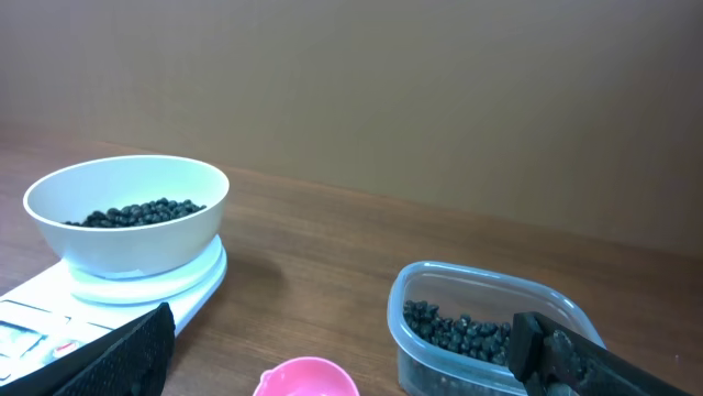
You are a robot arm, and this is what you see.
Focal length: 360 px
Compared with the fingertips, the bowl at pixel <115, 182> sits off to the side by 25.8cm left.
The lateral shift required before the jaws line up with the pink scoop at pixel <305, 375> is 3.1cm left.
According to the wrist camera, the pink scoop at pixel <305, 375> sits relative to the claw's center line at 14.9cm down.
